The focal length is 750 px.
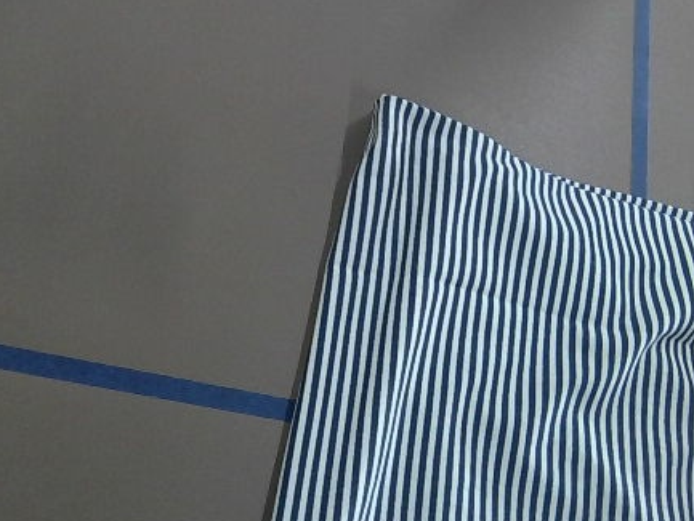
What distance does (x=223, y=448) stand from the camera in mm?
325

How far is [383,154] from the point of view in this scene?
37.3cm

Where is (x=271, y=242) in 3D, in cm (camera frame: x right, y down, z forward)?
(-3.6, -0.8, 35.3)

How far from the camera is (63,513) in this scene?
0.30 m

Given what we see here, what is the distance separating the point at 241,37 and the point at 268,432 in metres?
0.20

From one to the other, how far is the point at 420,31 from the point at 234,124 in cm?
11.9

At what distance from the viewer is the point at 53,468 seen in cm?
30.6

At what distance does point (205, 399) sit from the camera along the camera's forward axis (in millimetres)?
328

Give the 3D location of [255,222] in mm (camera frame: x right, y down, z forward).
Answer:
(-44, -18, 354)

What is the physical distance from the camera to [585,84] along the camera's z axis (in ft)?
1.38

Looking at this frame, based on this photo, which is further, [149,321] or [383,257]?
[383,257]

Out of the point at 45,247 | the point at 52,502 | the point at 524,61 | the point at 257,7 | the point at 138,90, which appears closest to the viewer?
the point at 52,502

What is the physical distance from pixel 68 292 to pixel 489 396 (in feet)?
0.65

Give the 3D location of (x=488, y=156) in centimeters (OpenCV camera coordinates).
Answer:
(7.2, -5.4, 38.3)

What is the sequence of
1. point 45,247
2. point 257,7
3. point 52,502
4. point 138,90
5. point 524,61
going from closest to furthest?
point 52,502 < point 45,247 < point 138,90 < point 257,7 < point 524,61

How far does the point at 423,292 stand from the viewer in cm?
35.9

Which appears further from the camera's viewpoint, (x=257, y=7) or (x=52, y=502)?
(x=257, y=7)

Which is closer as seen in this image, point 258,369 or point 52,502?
point 52,502

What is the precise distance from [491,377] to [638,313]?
3.43 inches

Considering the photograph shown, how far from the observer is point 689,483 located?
0.37m

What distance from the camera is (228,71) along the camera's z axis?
370 mm

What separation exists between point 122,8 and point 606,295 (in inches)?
11.14

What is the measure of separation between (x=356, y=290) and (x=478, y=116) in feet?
0.40
